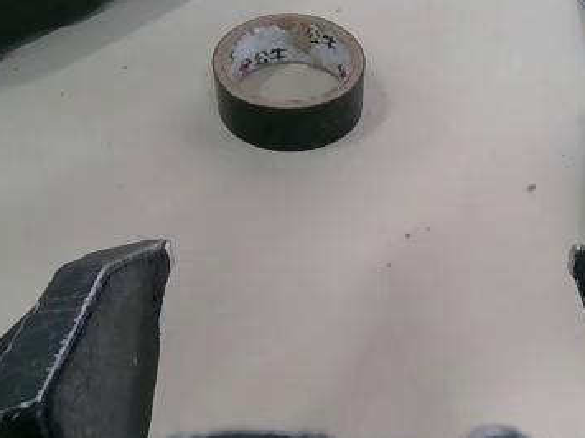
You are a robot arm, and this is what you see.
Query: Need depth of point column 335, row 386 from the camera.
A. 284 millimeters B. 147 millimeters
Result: B. 147 millimeters
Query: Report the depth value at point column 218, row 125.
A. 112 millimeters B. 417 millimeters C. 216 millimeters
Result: C. 216 millimeters
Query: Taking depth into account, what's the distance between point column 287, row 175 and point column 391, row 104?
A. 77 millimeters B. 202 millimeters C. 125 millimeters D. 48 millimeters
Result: D. 48 millimeters
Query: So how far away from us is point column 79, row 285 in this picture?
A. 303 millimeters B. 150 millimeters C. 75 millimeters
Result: C. 75 millimeters
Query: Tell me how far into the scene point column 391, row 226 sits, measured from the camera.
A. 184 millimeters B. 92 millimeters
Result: A. 184 millimeters
